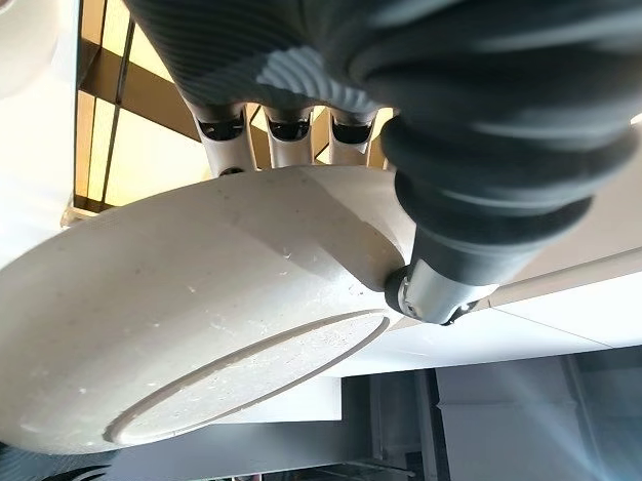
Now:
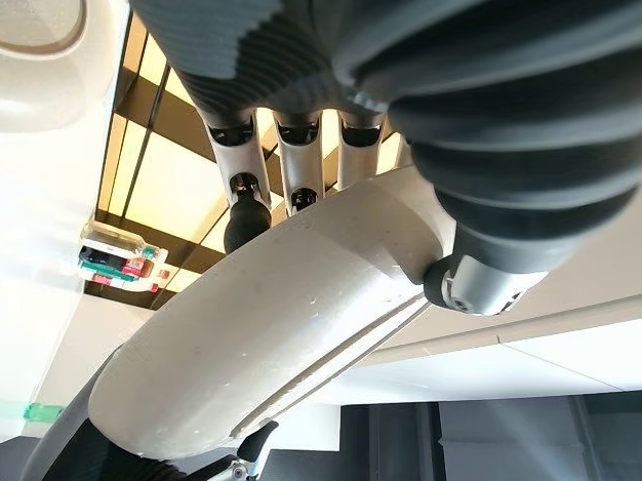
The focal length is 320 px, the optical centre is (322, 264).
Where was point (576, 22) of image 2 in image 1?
on the gripper
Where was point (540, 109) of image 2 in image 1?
on the gripper
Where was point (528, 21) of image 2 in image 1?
on the gripper
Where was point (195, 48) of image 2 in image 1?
on the gripper
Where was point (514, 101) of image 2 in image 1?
on the gripper
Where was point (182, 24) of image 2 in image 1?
on the gripper
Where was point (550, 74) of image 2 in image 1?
on the gripper
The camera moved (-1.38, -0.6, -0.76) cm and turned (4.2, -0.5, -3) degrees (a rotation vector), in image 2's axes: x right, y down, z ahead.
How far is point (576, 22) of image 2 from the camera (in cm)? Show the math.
Same point in image 1: it moves with the camera, so can't triangulate
Depth by eye ≈ 3.8 cm
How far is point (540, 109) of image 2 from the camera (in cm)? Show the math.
Same point in image 1: it moves with the camera, so can't triangulate
Depth by eye ≈ 4.6 cm
